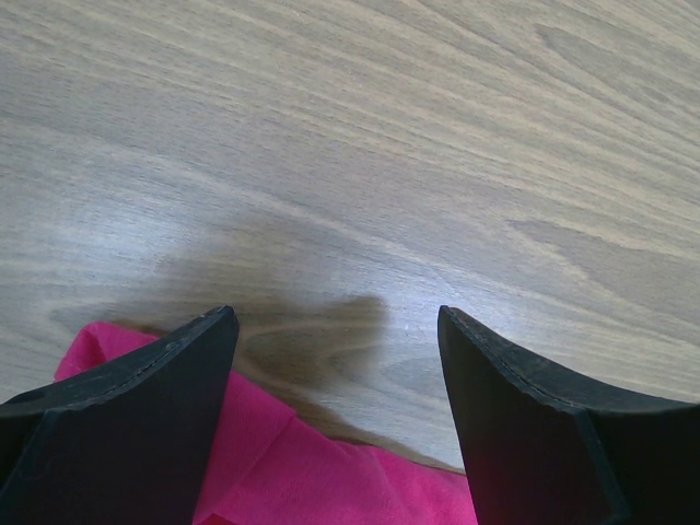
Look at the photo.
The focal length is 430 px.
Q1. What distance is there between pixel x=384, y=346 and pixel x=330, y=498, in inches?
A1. 2.3 in.

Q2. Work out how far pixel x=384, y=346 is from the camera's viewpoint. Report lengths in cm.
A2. 17.5 cm.

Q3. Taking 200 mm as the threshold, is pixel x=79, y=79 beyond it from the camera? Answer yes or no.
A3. No.

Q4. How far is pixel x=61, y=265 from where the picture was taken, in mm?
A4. 140 mm.

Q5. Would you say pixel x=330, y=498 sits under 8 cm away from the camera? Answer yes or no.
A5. No.

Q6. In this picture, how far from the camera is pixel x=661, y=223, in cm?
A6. 22.3 cm.

